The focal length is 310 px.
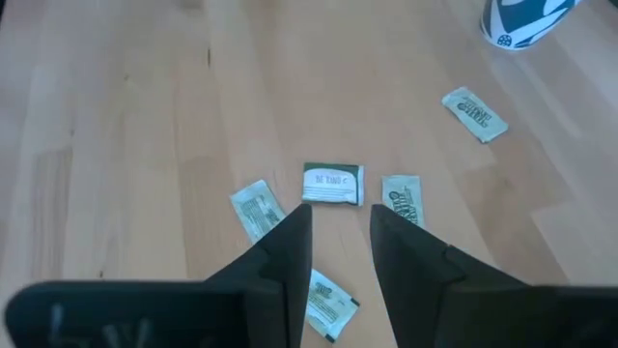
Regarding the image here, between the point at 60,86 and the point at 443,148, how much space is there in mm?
389

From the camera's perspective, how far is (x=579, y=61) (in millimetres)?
337

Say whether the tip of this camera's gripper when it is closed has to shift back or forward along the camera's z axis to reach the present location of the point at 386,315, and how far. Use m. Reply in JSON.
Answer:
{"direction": "forward", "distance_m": 0.119}

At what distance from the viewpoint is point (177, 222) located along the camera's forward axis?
25.8 cm

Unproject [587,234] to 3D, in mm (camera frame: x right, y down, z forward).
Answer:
(229, 51, 255)

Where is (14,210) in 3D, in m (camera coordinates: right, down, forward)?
(-0.249, 0.032, 0.264)

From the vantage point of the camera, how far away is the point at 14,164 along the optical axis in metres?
0.28

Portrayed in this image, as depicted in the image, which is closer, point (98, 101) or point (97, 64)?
point (98, 101)

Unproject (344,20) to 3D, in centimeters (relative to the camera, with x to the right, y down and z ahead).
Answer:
(4.2, -17.6, 36.4)

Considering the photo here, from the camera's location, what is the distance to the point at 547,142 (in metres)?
0.29

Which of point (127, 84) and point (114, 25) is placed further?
point (114, 25)

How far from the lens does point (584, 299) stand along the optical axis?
3.5cm

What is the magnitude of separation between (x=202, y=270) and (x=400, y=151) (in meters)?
0.20

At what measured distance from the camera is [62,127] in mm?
300

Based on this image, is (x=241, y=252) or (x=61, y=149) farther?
(x=61, y=149)

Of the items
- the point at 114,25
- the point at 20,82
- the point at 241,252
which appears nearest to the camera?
the point at 241,252

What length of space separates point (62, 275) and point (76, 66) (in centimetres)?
22.4

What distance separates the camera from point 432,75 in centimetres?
32.7

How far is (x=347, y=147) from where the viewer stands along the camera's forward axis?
11.41 inches

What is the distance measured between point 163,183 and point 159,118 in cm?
7.1

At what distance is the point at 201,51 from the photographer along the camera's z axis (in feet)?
1.12

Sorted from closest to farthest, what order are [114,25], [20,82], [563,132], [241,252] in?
[241,252] → [563,132] → [20,82] → [114,25]

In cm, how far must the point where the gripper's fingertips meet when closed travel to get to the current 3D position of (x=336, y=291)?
14.2

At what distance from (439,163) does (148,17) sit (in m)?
0.36

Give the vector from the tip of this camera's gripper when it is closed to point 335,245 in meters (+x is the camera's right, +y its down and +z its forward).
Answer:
(0.011, 0.039, 0.141)

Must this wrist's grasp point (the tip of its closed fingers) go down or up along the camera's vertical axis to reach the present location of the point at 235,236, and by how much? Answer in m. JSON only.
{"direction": "down", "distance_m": 0.033}

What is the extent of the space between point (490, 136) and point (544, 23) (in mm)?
126
